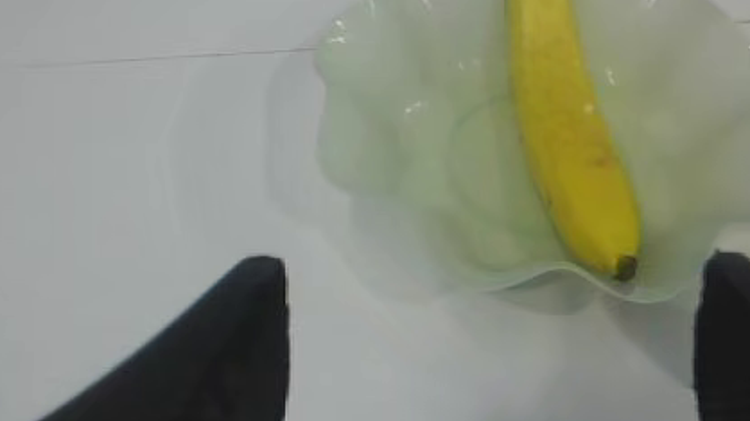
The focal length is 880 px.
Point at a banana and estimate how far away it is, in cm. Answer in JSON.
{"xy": [564, 106], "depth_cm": 42.3}
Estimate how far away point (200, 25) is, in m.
0.50
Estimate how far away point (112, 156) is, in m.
0.43
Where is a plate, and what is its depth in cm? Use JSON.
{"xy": [716, 70], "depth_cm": 43.5}
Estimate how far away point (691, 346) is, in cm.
37.8
